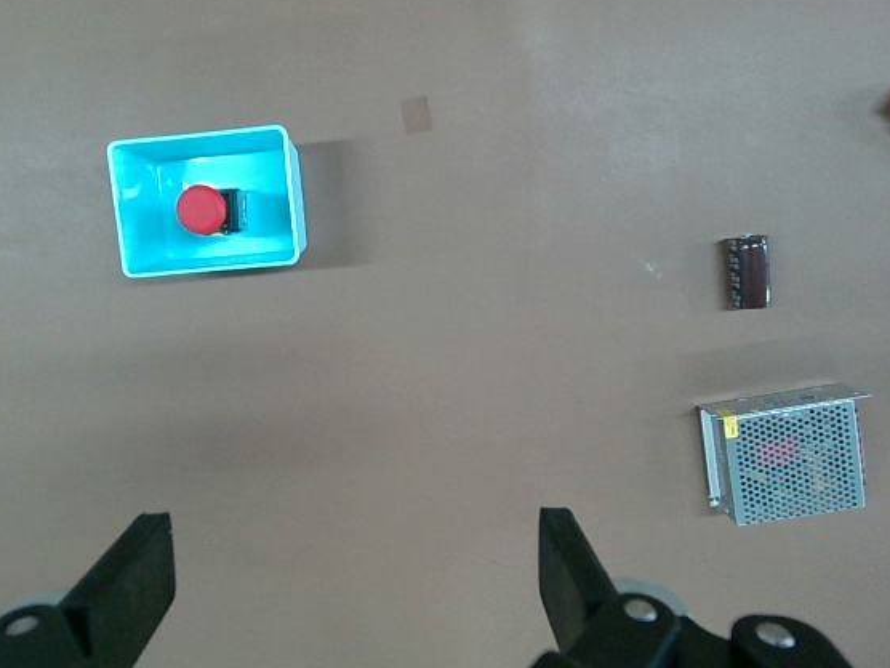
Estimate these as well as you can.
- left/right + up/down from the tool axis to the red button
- left 14.3 cm; up 10.1 cm
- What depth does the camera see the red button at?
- around 47.6 cm
